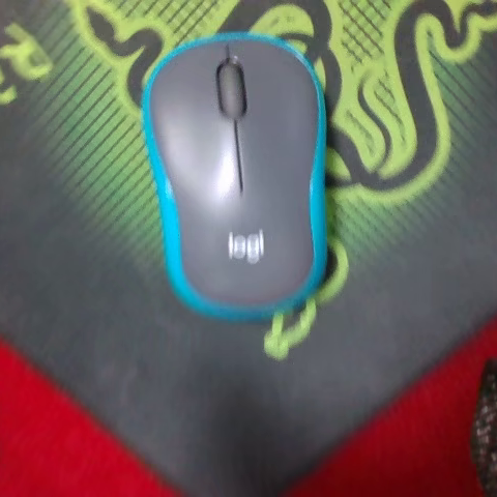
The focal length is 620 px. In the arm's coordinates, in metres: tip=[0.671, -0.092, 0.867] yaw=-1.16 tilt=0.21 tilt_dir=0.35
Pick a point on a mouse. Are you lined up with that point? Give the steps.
Mouse: at (235, 111)
Where the gripper would land: (219, 297)
Offset right in the image ≈ 0.005 m
Offset up in the image ≈ 0.060 m
Image right, in the arm's axes = (cos(yaw), sin(yaw)) = (cos(-1.16), sin(-1.16)) = (0.399, -0.917)
Image up, in the arm's axes = (-sin(yaw), cos(yaw)) = (0.917, 0.399)
Move = offset right · image right + offset up · image up = 0.005 · (0.399, -0.917) + 0.060 · (0.917, 0.399) = (0.057, 0.019) m
Target = tip + move = (0.671, -0.092) + (0.057, 0.019) = (0.728, -0.073) m
Distance to move = √(0.057² + 0.019²) = 0.060 m
Lined up (within 0.02 m)? 0.060 ≥ 0.02, so no
